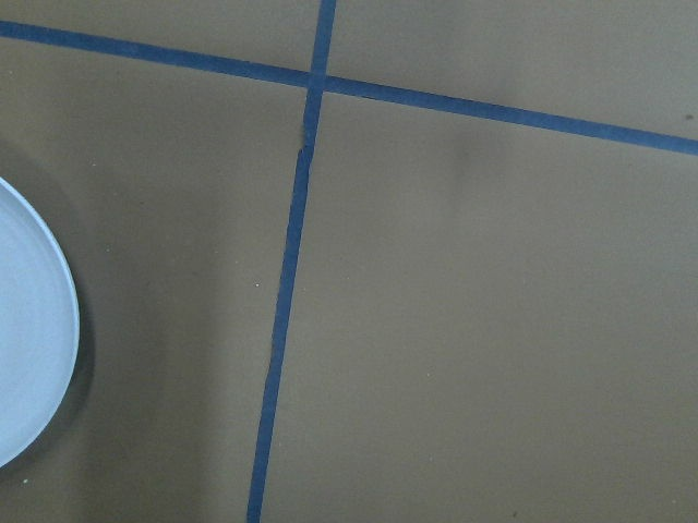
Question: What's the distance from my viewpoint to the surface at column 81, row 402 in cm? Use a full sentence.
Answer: The surface at column 81, row 402 has a depth from the camera of 34.5 cm.

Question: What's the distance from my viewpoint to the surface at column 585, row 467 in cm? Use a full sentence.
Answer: The surface at column 585, row 467 has a depth from the camera of 37.7 cm.

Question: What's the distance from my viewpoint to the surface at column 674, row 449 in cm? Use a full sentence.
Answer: The surface at column 674, row 449 has a depth from the camera of 38.0 cm.

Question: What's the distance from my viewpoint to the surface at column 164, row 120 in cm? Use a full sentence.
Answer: The surface at column 164, row 120 has a depth from the camera of 32.7 cm.

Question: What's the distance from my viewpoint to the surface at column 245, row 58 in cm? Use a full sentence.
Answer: The surface at column 245, row 58 has a depth from the camera of 32.6 cm.

